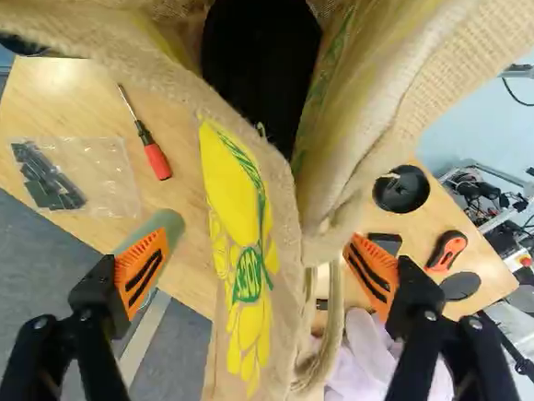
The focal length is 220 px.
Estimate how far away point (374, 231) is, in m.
0.444
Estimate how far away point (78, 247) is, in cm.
52.1
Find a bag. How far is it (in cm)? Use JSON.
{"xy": [419, 30], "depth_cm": 7.6}
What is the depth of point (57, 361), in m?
0.102
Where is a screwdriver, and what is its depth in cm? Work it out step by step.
Position in the image: (156, 157)
Edges: (119, 83), (166, 178)
Span in the image = sqrt((166 - 119)^2 + (178 - 83)^2) = 106 px
Physical span ≈ 17.6 cm
Depth = focal length * physical span / span in the image = 220 * 17.6 / 106 = 36.5 cm
